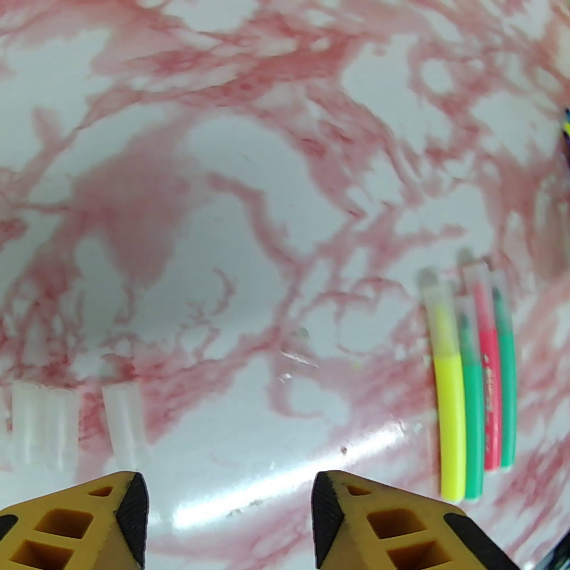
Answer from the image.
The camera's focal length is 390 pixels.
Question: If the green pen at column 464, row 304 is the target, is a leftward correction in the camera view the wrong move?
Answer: yes

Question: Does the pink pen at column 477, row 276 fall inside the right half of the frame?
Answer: yes

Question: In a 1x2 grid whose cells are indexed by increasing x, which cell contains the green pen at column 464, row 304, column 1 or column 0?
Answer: column 1

